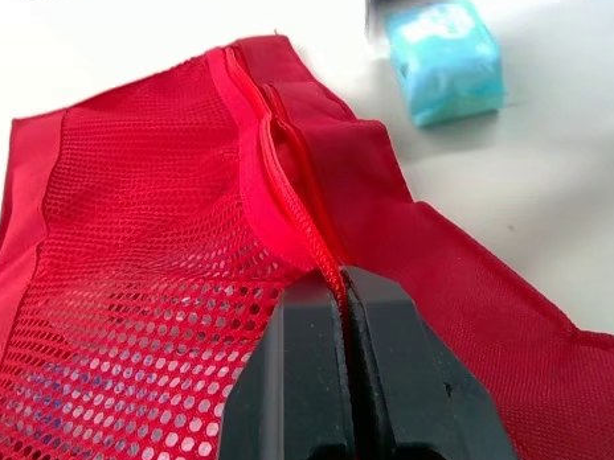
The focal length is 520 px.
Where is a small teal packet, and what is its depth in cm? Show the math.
Position in the image: (447, 60)
Opposite edges: (395, 72), (497, 49)
Apparent span = sqrt((497 - 395)^2 + (72 - 49)^2) = 105 px
True span ≈ 4.3 cm
Depth = focal length * true span / apparent span = 520 * 4.3 / 105 = 21.3 cm
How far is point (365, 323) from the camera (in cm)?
7.3
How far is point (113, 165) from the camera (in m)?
0.223
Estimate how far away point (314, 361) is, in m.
0.066
